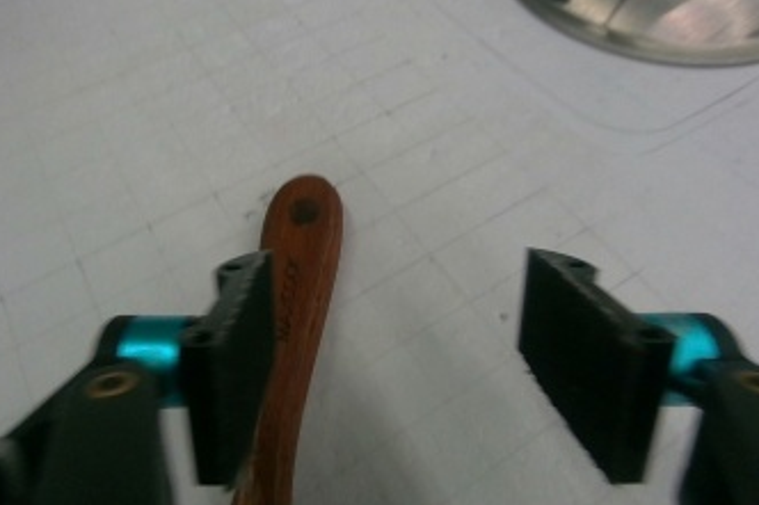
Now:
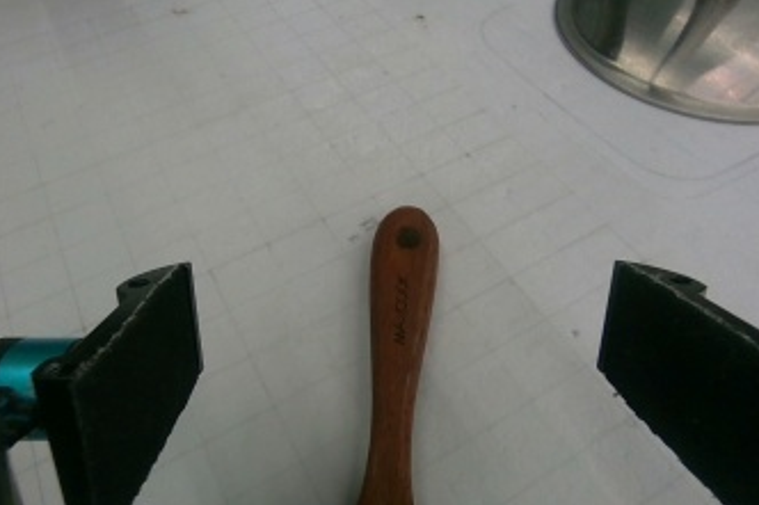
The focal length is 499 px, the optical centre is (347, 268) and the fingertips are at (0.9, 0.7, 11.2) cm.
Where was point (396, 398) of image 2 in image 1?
[274, 409]
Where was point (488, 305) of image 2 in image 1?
[401, 287]
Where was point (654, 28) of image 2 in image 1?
out of view
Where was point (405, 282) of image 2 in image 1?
[296, 265]
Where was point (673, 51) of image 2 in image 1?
out of view
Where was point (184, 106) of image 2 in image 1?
[65, 68]
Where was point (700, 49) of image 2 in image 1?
out of view
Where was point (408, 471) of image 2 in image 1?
[289, 496]
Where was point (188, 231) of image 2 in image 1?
[57, 215]
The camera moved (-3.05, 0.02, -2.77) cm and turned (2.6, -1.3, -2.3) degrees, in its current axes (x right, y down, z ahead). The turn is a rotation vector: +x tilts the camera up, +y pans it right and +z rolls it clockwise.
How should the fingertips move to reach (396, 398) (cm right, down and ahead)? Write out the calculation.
Match in image 1: (274, 409)
Lens distortion: small
Without the rotation = (274, 409) rotated by (-2.6, 1.3, 2.3) degrees = (278, 430)
Shift in x = 278 - 396 = -118 px
Pixels from centre = 278 - 347 = -69 px
Depth = (focal length × move right - pixels from centre × move ahead) / shift = (499 × (-3.05) - (-69) × (-2.77)) / (-118) = (-1521.95 - 191.13) / (-118) = -1713.08 / (-118) = 14.5 cm
Right of the camera = (x - centre x) × depth / focal length = (396 - 347) × 14.5 / 499 = 1.4 cm
Down from the camera = (y - centre y) × depth / focal length = (398 - 268) × 14.5 / 499 = 3.8 cm
From the fingertips = (right, down, depth) - fingertips = (1.4, 3.8, 14.5) - (0.9, 0.7, 11.2) = (0.5, 3.1, 3.3) cm
Between the fingers? no
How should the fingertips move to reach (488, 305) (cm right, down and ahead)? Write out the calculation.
Match in image 1: (401, 287)
Lens distortion: small
Without the rotation = (401, 287) rotated by (-2.6, 1.3, 2.3) degrees = (411, 312)
Shift in x = 411 - 488 = -77 px
Pixels from centre = 411 - 347 = 64 px
Depth = (focal length × move right - pixels from centre × move ahead) / shift = (499 × (-3.05) - 64 × (-2.77)) / (-77) = (-1521.95 - (-177.28)) / (-77) = -1344.67 / (-77) = 17.5 cm
Right of the camera = (x - centre x) × depth / focal length = (488 - 347) × 17.5 / 499 = 4.9 cm
Down from the camera = (y - centre y) × depth / focal length = (305 - 268) × 17.5 / 499 = 1.3 cm
From the fingertips = (right, down, depth) - fingertips = (4.9, 1.3, 17.5) - (0.9, 0.7, 11.2) = (4.0, 0.6, 6.3) cm
Between the fingers? no
